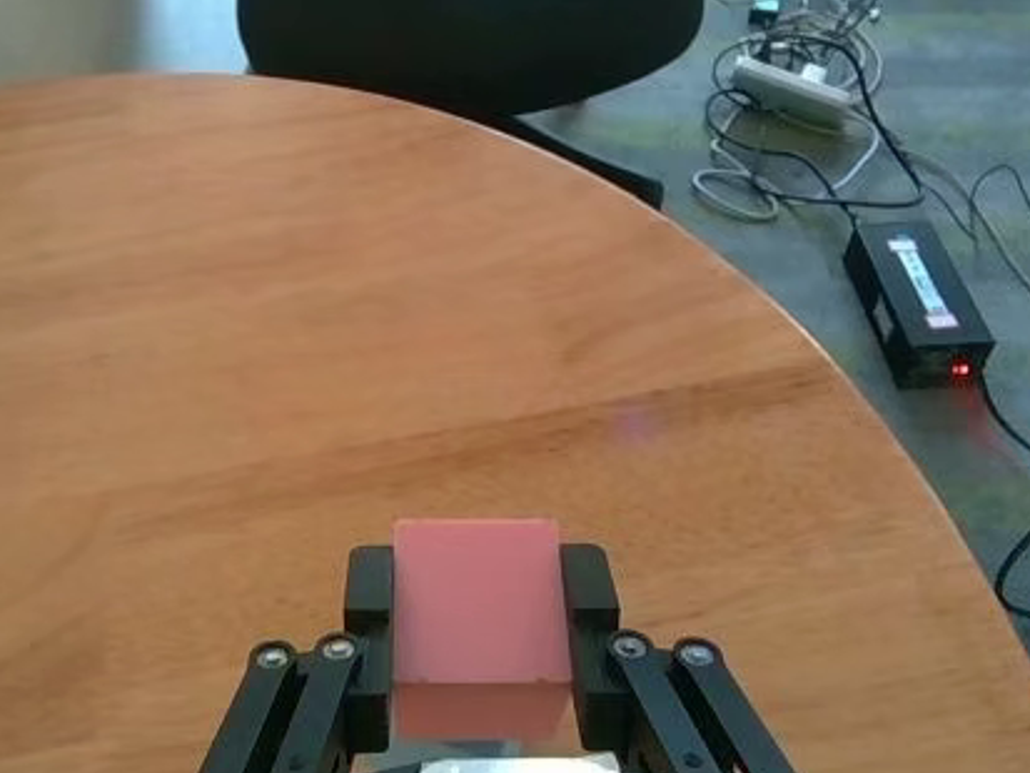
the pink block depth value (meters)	0.16
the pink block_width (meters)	0.03
